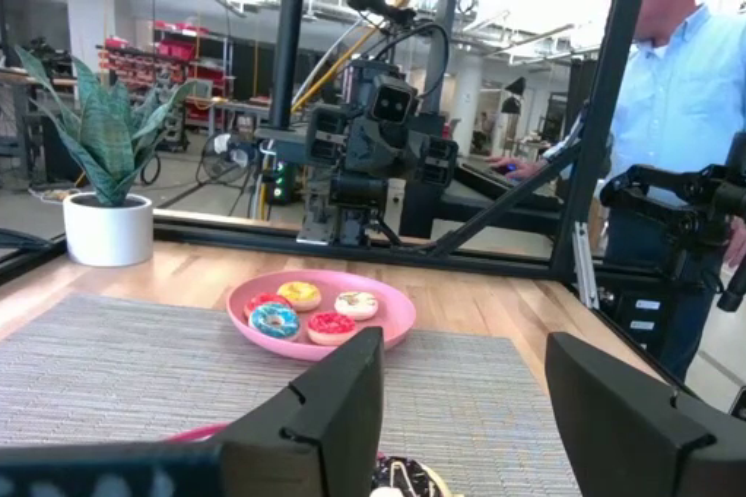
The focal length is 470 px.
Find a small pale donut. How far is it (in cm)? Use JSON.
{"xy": [273, 319], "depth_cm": 47.6}
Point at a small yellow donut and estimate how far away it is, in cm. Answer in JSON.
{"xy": [302, 294], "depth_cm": 54.6}
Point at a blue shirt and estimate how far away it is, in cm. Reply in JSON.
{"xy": [708, 86], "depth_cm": 85.1}
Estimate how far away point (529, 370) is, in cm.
52.2
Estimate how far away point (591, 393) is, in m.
0.080
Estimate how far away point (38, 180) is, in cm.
344.1
